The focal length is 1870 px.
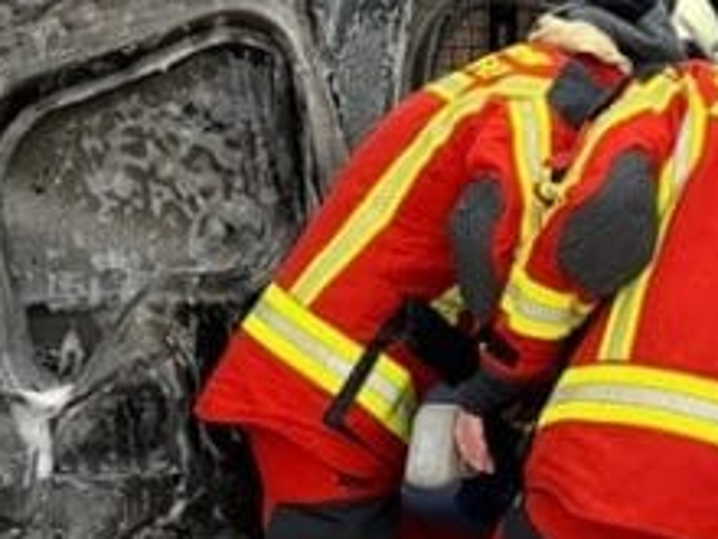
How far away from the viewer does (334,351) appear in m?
2.81

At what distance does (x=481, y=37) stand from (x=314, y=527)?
202 cm

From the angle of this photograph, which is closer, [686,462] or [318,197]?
[686,462]

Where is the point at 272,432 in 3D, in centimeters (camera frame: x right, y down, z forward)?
(-13, 25, 285)

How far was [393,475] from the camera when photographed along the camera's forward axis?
2.87 m

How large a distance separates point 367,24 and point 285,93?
8.8 inches

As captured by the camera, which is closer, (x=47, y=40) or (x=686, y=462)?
(x=686, y=462)

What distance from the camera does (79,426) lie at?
3.00 meters

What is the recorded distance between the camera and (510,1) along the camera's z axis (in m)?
4.16

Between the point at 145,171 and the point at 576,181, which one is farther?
the point at 145,171

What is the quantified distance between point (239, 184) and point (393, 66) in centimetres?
33

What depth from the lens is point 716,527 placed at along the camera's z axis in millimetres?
2533

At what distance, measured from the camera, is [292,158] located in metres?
3.17

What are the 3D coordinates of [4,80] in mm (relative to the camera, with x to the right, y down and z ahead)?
(-543, -291, 2972)

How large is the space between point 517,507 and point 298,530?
0.34 meters

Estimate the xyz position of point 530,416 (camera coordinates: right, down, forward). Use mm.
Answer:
(272, 233, 2958)

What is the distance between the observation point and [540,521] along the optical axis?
2654 millimetres

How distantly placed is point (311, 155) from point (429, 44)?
0.96 feet

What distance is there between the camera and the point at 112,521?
119 inches

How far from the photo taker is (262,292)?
10.0 ft

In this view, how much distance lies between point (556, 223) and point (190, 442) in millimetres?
799
